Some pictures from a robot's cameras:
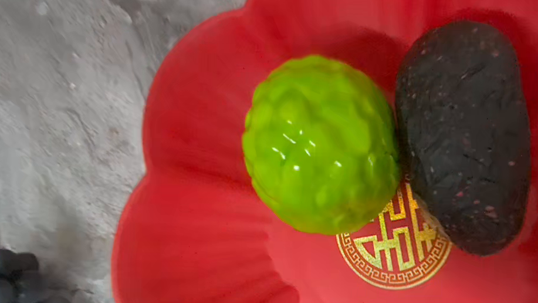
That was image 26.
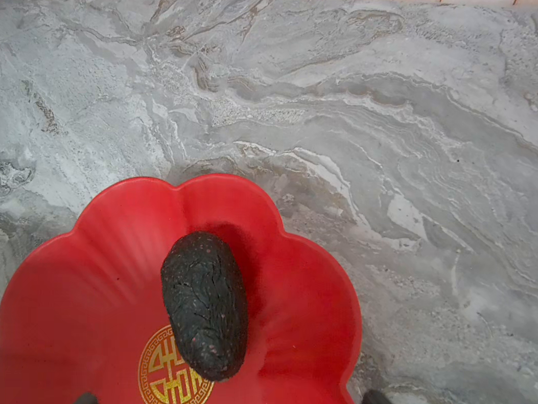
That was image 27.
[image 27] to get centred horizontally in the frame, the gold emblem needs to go right.
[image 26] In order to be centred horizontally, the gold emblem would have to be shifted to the left.
